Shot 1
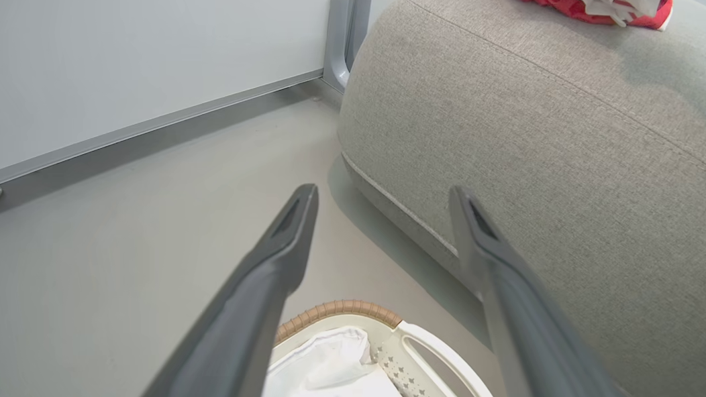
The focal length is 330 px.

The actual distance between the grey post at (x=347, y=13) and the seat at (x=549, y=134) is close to forty-nine centimetres.
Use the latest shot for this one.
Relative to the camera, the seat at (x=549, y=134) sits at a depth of twenty-six centimetres.
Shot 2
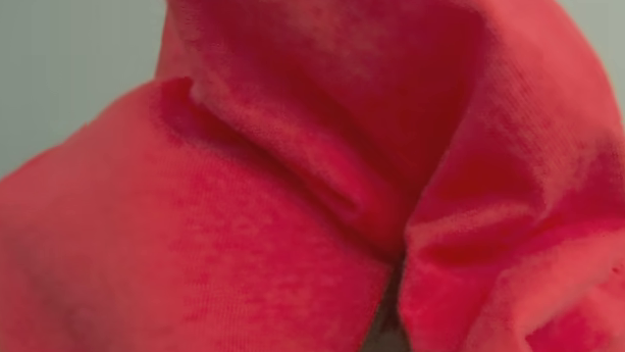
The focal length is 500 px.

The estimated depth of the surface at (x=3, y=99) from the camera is forty-eight centimetres.
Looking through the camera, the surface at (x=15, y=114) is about fifty centimetres away.
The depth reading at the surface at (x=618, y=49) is fifty-six centimetres.
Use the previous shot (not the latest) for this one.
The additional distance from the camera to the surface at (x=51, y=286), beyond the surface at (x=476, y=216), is thirty centimetres.
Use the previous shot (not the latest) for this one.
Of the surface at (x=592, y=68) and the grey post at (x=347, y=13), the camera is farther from the grey post at (x=347, y=13).
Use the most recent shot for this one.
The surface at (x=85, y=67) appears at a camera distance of forty-eight centimetres.
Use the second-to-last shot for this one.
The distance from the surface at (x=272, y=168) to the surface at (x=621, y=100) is forty-eight centimetres.
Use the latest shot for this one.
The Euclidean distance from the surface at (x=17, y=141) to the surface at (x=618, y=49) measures sixty-four centimetres.
